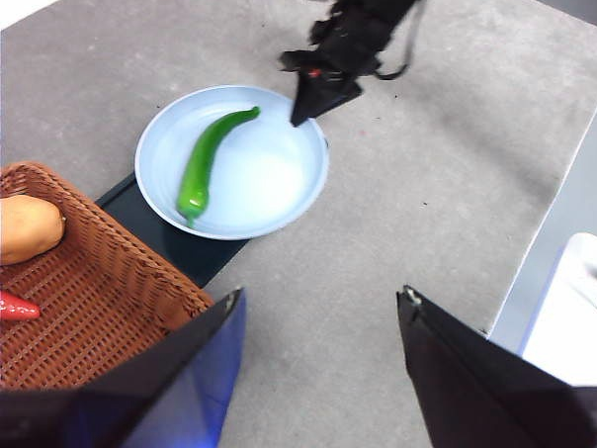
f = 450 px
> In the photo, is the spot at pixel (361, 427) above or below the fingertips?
below
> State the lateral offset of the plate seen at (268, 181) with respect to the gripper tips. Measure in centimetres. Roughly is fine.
7 centimetres to the left
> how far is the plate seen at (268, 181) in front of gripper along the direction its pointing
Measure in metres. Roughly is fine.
0.42 metres
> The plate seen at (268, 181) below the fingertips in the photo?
no
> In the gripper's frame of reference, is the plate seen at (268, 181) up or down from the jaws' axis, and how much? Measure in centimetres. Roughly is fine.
9 centimetres down
